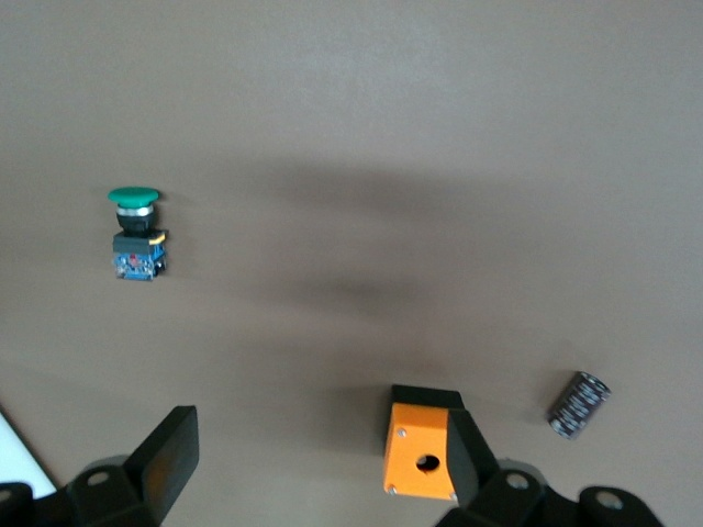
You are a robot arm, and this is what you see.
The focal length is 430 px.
Q: What would the small black cylinder @ 578,404 measure tip to tip, in cm?
A: 6.7 cm
Q: What depth would a depth sensor at the camera report for the button @ 137,233, in cm?
A: 36.7 cm
